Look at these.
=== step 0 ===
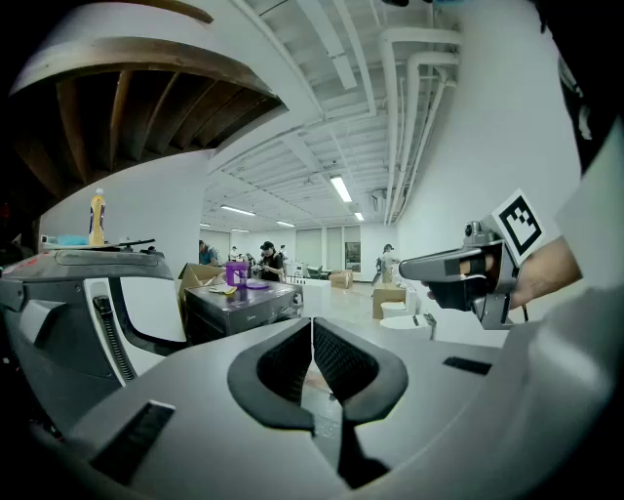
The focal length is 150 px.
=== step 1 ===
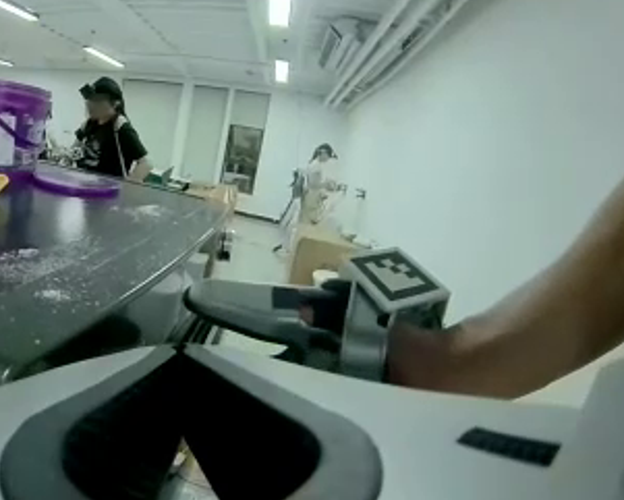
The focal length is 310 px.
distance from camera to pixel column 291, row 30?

324 centimeters

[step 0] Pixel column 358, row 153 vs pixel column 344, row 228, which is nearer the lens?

pixel column 358, row 153

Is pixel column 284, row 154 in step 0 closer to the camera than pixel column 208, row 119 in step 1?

yes

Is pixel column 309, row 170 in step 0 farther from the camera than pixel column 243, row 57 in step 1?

no

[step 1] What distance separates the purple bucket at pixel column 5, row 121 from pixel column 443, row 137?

266 centimeters

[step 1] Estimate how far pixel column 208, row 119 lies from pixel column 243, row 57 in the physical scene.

117 centimeters

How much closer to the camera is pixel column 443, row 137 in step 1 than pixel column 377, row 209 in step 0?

165 centimeters

